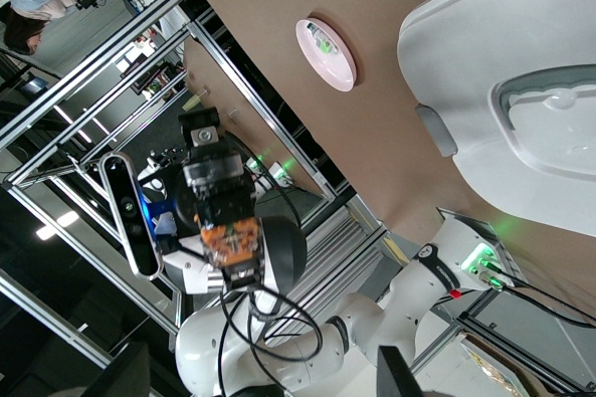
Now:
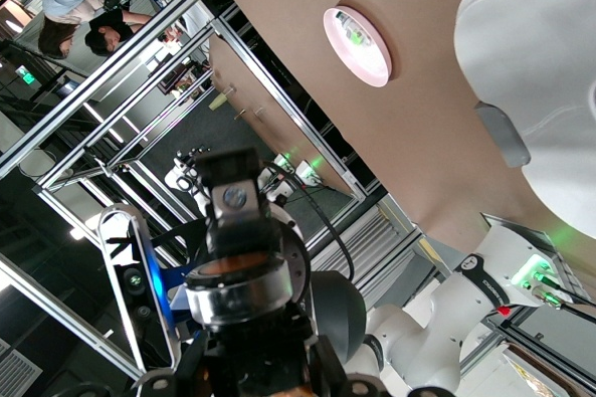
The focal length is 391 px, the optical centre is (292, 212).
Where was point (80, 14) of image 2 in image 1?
[51, 10]
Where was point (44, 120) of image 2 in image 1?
[20, 115]
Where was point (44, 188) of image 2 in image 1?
[14, 184]
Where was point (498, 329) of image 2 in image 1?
[456, 320]
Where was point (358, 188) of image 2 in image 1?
[328, 189]
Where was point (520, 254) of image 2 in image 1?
[468, 243]
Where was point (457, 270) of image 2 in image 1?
[415, 258]
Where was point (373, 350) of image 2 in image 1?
[338, 329]
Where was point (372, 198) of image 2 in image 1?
[341, 198]
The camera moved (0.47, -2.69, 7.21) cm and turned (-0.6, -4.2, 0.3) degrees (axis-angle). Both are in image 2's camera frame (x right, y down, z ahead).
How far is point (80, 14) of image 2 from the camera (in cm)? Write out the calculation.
Same point in image 1: (51, 10)
Lens distortion: small
Without the rotation = (51, 10) rotated by (0.6, 4.2, -0.3) degrees = (87, 14)
Shift in x = 87 - 80 = 7 px, too small to triangulate
Estimated depth ≈ 271.1 cm
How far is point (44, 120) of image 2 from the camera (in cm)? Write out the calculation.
Same point in image 1: (20, 115)
Lens distortion: small
Without the rotation = (20, 115) rotated by (0.6, 4.2, -0.3) degrees = (59, 117)
Shift in x = 59 - 44 = 15 px
Pixels from centre = 59 - 292 = -233 px
Depth = (focal length · move right - pixels from centre · move ahead) / shift = (391 · 0.47 - (-233) · 7.21) / 15 = (183.77 - (-1679.93)) / 15 = 1863.7 / 15 = 124.2 cm
